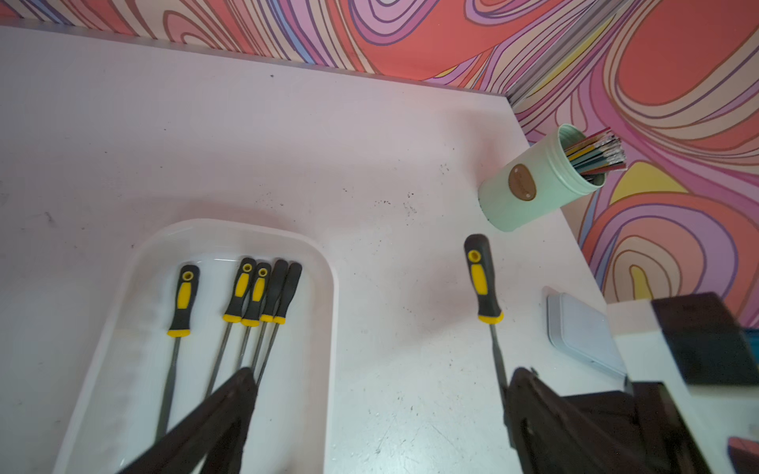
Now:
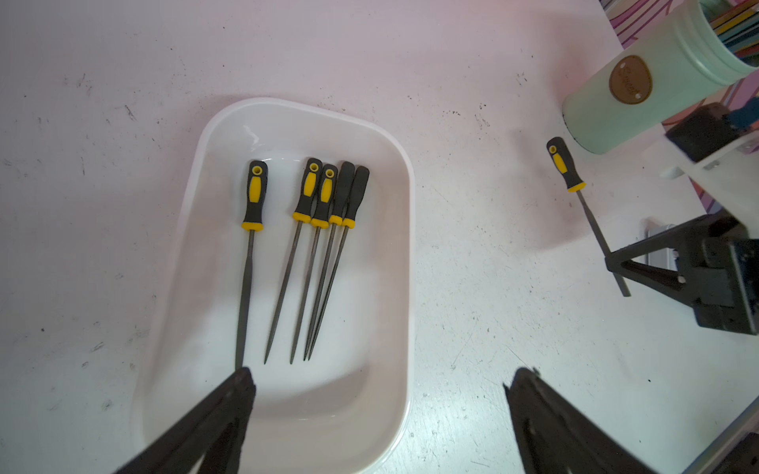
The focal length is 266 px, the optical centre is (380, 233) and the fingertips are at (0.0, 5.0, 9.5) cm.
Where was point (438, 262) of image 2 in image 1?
[367, 347]
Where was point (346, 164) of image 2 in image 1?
[279, 262]
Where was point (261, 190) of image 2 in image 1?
[191, 294]
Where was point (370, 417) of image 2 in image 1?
out of view
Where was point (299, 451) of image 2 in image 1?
out of view
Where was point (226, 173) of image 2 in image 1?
[154, 277]
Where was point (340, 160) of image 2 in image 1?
[274, 257]
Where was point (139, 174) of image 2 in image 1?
[55, 285]
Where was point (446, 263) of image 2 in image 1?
[373, 346]
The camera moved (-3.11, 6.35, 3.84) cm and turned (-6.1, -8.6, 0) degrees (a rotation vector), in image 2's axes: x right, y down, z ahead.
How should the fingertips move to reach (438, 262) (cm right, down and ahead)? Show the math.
Match in image 1: (367, 347)
Lens distortion: small, but non-square pixels can throw off triangulation
Depth by eye ≈ 29.1 cm
Right of the camera ≈ 6.4 cm
Down from the camera ≈ 3.0 cm
Offset = (right, down, depth) − fingertips = (6.4, 3.0, 29.1) − (0.0, 5.0, 9.5) = (6.4, -2.0, 19.6) cm
Would closing now pinch that exact spot? no
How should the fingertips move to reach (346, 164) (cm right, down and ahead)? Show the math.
Match in image 1: (279, 262)
Lens distortion: small, but non-square pixels can throw off triangulation
Depth by eye ≈ 26.6 cm
Right of the camera ≈ -3.5 cm
Down from the camera ≈ -6.5 cm
Offset = (right, down, depth) − fingertips = (-3.5, -6.5, 26.6) − (0.0, 5.0, 9.5) = (-3.5, -11.5, 17.1) cm
Would closing now pinch that exact spot? no
